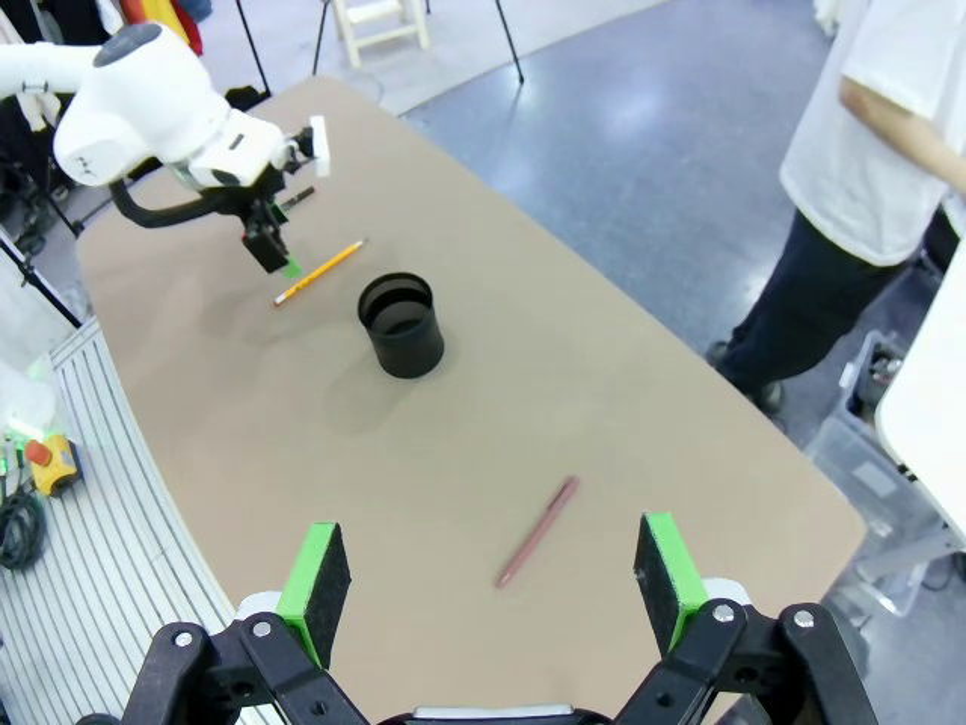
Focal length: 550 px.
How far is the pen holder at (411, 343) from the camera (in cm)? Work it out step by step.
Actual size ~ 12.2 cm
Opposite edges: (388, 274), (412, 378)
Size in pixels = sqrt((412 - 388)**2 + (378 - 274)**2) = 107 px
Distance = focal length * actual size / size in pixels = 550 * 12.2 / 107 = 62.7 cm
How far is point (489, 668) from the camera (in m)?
0.488
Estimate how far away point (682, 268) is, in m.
1.850
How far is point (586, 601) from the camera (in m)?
0.513
